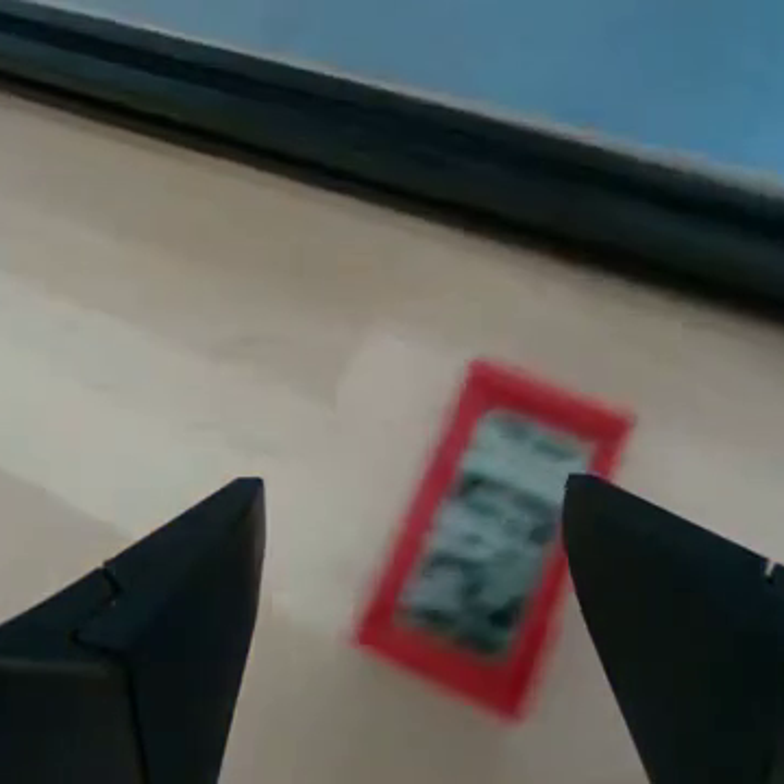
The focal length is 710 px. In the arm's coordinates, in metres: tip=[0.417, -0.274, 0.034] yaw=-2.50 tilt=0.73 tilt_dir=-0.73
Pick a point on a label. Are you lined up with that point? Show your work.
Label: pixel (491, 534)
Where the gripper would land, going straight down: (442, 545)
Gap right in the image ~ 0.010 m
Gap up in the image ~ 0.001 m
Image right, in the arm's axes = (cos(yaw), sin(yaw)) = (cos(-2.50), sin(-2.50)) = (-0.801, -0.598)
Image up, in the arm's axes = (-sin(yaw), cos(yaw)) = (0.598, -0.801)
Move = gap right * image right + gap up * image up = 0.010 * (-0.801, -0.598) + 0.001 * (0.598, -0.801) = (-0.007, -0.007) m
New position = tip + move = (0.417, -0.274) + (-0.007, -0.007) = (0.410, -0.281) m
Length of the move = sqrt((-0.007)**2 + (-0.007)**2) = 0.010 m
Lined up (within 0.02 m)? 0.010 < 0.02, so yes
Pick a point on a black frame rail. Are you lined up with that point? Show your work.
Black frame rail: pixel (578, 186)
Where the gripper would land, going straight down: (442, 545)
Gap right in the image ~ 0.034 m
Gap up in the image ~ 0.079 m
Image right, in the arm's axes = (cos(yaw), sin(yaw)) = (cos(-2.50), sin(-2.50)) = (-0.801, -0.598)
Image up, in the arm's axes = (-sin(yaw), cos(yaw)) = (0.598, -0.801)
Move = gap right * image right + gap up * image up = 0.034 * (-0.801, -0.598) + 0.079 * (0.598, -0.801) = (0.020, -0.084) m
New position = tip + move = (0.417, -0.274) + (0.020, -0.084) = (0.437, -0.358) m
Length of the move = sqrt(0.020**2 + (-0.084)**2) = 0.086 m
Lined up (within 0.02 m)? 0.086 >= 0.02, so no
